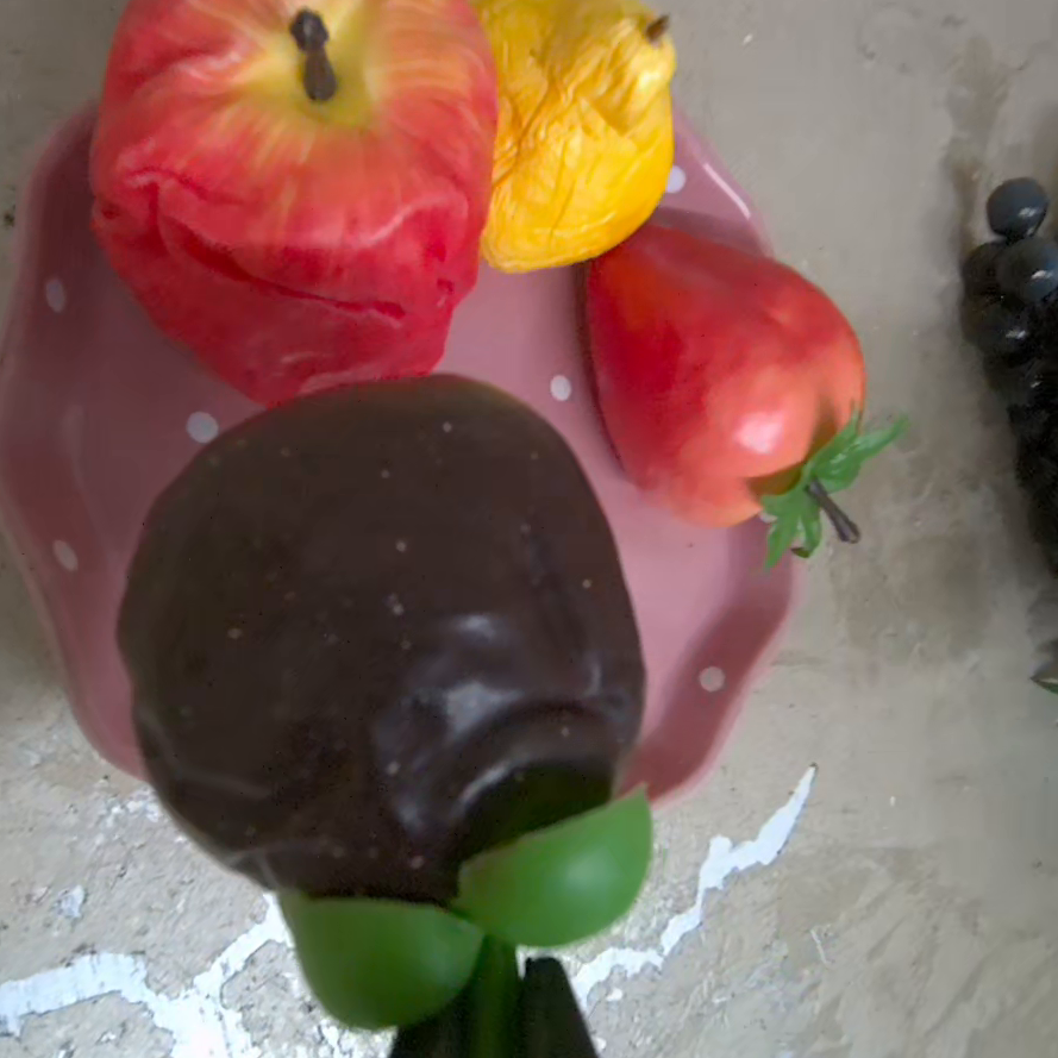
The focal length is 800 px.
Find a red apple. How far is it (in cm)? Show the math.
Pixel: (296, 119)
Edges: (98, 124), (488, 190)
Apparent size = sqrt((488 - 98)^2 + (190 - 124)^2) = 396 px
Real size ≈ 5.7 cm
Depth = focal length * real size / apparent size = 800 * 5.7 / 396 = 11.5 cm
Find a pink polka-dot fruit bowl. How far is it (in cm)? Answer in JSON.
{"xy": [99, 411], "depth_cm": 16.0}
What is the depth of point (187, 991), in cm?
17.5
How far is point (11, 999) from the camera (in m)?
0.162
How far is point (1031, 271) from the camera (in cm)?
25.8
